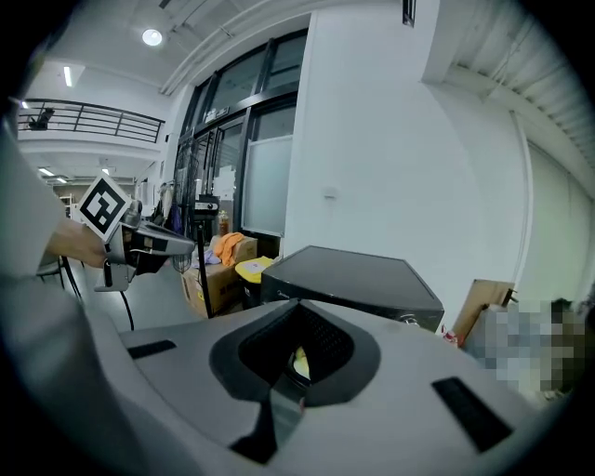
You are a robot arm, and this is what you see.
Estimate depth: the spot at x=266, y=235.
About 1.90 meters
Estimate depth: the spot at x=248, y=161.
About 1.81 meters
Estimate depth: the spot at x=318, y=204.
About 1.12 meters
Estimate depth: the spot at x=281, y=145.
About 1.58 meters
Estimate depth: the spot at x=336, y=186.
About 1.04 meters
